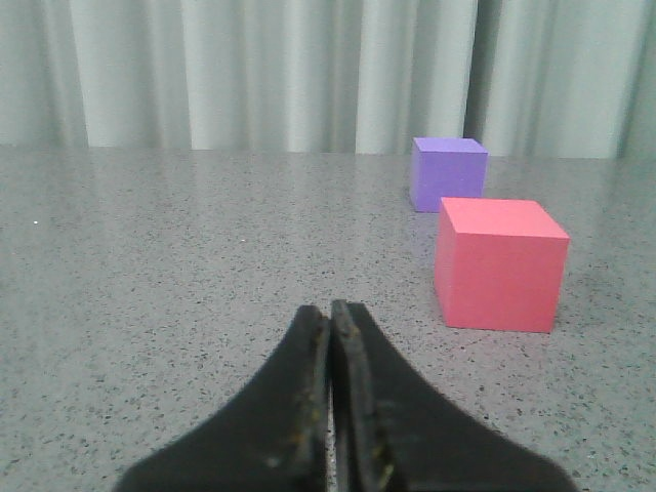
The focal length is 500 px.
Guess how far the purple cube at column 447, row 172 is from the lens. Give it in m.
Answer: The depth is 0.457 metres.
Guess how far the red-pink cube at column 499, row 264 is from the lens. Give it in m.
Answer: The depth is 0.275 metres.
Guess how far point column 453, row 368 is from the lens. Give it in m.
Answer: The depth is 0.257 metres.
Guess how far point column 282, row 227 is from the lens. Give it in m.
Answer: The depth is 0.432 metres.
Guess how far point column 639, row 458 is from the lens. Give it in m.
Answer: The depth is 0.205 metres.
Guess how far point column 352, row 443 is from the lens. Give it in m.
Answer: The depth is 0.083 metres.
